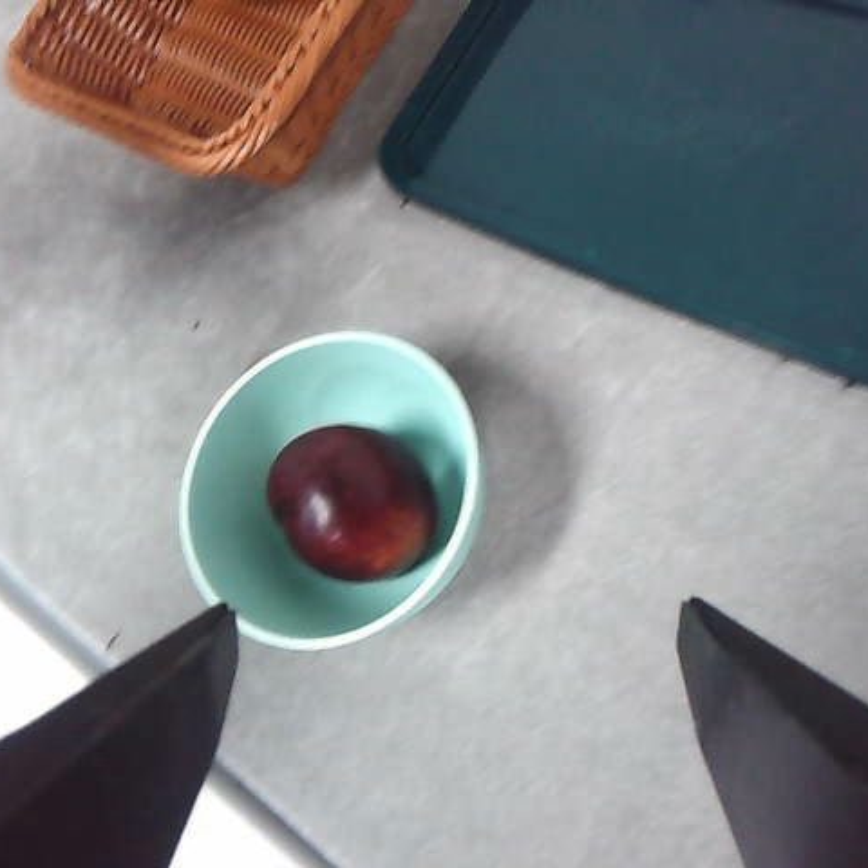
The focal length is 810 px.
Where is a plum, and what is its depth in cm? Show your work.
Position in the image: (348, 489)
Edge pixels: (317, 429), (389, 575)
Apparent span = √((389 - 317)² + (575 - 429)²) = 163 px
Real span ≈ 6.0 cm
Depth = focal length × real span / apparent span = 810 × 6.0 / 163 = 29.8 cm
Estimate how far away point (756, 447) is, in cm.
30.7
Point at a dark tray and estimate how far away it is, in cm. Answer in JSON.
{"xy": [791, 170], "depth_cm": 33.3}
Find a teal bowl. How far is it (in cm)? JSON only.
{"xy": [344, 378], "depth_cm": 31.6}
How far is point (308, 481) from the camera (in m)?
0.29
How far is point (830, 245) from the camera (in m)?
0.32
